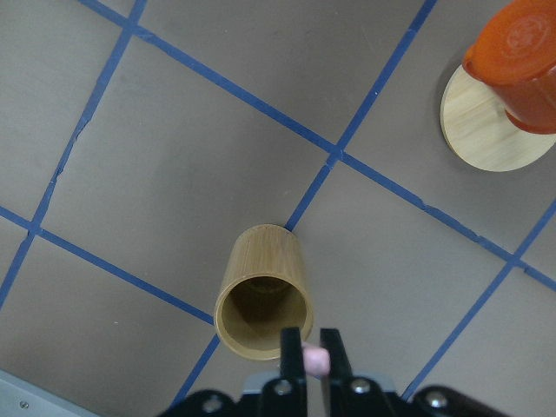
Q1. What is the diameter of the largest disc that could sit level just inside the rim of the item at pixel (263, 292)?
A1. 3.0 inches

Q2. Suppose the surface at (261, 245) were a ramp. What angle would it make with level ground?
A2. 89°

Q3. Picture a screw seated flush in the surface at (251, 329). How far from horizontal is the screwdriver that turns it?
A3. 1°

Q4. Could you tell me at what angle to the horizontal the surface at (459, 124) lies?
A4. 1°

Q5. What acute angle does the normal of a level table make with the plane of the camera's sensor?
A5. 75°

